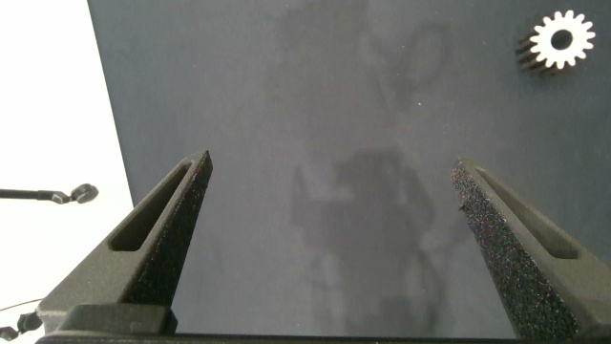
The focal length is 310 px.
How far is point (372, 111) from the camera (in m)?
0.291
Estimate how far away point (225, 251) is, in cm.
33.3
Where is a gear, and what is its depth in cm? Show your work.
Pixel: (557, 43)
Edges: (538, 26), (575, 62)
Span in pixels = √((575 − 538)² + (62 − 26)²) = 52 px
Actual span ≈ 3.9 cm
Depth = focal length × actual span / span in pixels = 310 × 3.9 / 52 = 23.2 cm
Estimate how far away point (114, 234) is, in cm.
8.0
